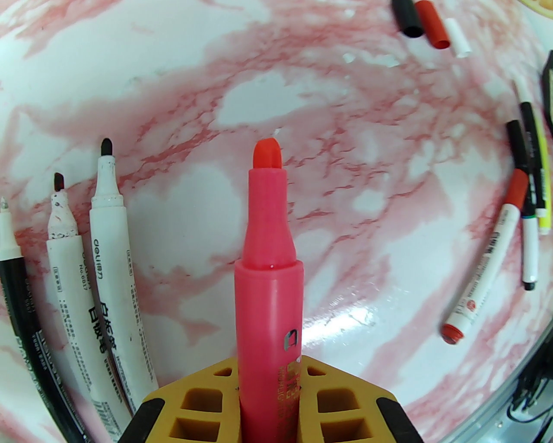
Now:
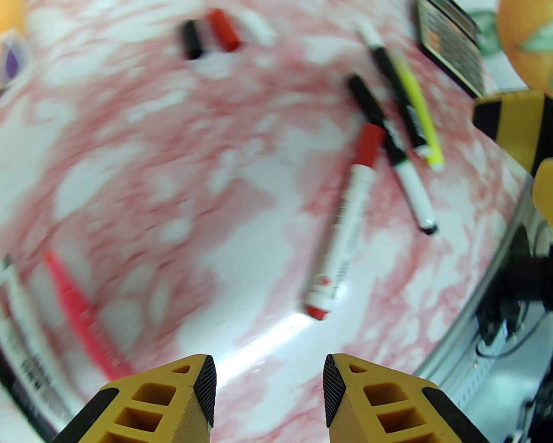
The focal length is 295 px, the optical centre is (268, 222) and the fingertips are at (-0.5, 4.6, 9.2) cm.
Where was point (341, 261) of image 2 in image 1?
[486, 290]
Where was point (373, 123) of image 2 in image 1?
[524, 172]
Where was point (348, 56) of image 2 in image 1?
[508, 102]
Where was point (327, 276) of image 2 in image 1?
[474, 301]
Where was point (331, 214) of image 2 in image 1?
[483, 243]
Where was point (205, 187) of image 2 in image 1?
[406, 168]
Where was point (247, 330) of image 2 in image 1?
[392, 338]
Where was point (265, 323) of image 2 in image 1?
[408, 334]
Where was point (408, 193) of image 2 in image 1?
[526, 245]
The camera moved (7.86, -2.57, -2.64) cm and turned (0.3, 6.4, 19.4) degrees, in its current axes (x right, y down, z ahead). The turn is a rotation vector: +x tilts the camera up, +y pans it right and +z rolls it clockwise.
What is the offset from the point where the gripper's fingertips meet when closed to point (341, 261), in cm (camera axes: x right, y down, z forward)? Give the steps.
Same point in image 1: (486, 290)
Lens distortion: too large to triangulate
Depth ≈ 17.5 cm
Right of the camera ≈ 4.5 cm
Down from the camera ≈ 2.4 cm
From the fingertips = (right, down, depth) − fingertips = (4.5, 2.4, 17.5) − (-0.5, 4.6, 9.2) = (5.0, -2.2, 8.3) cm
Would closing now pinch that exact spot? no
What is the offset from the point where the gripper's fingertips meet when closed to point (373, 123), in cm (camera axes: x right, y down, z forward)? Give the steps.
Same point in image 1: (524, 172)
Lens distortion: too large to triangulate
Depth ≈ 20.7 cm
Right of the camera ≈ 8.2 cm
Down from the camera ≈ -7.7 cm
From the fingertips = (right, down, depth) − fingertips = (8.2, -7.7, 20.7) − (-0.5, 4.6, 9.2) = (8.7, -12.3, 11.5) cm
Would closing now pinch that exact spot? no
